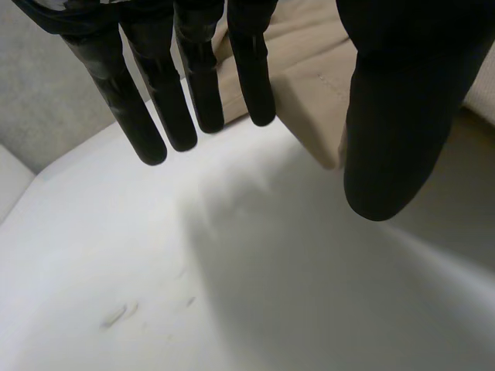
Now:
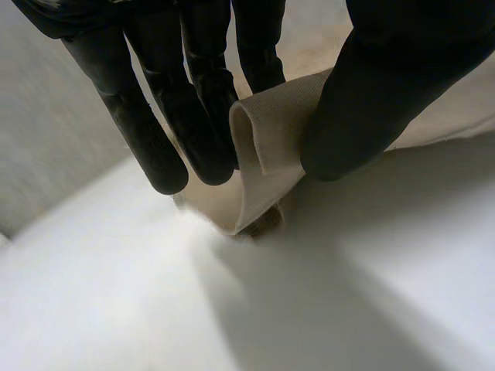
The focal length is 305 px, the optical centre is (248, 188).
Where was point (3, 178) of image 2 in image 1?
[28, 110]
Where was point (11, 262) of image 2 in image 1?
[37, 193]
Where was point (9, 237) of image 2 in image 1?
[35, 172]
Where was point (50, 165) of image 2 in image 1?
[75, 99]
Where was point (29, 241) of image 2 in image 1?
[54, 175]
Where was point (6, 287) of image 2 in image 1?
[33, 215]
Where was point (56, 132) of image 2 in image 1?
[80, 62]
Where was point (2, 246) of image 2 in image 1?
[30, 180]
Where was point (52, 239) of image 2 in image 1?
[77, 171]
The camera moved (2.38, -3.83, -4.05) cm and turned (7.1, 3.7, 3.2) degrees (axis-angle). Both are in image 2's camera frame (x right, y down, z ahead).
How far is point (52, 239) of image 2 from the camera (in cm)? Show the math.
In image 1: (77, 171)
Lens distortion: small
With the camera's turn undone = (77, 171) rotated by (-7.1, -3.7, -3.2) degrees = (50, 219)
Parallax in y = 219 - 239 = -20 px
Pixels from centre = 219 - 188 = 31 px
Depth = (focal length * move down - pixels from centre * move ahead) / parallax = (305 * (-3.83) - 31 * (-4.05)) / (-20) = (-1168.15 - (-125.55)) / (-20) = -1042.6 / (-20) = 52.1 cm
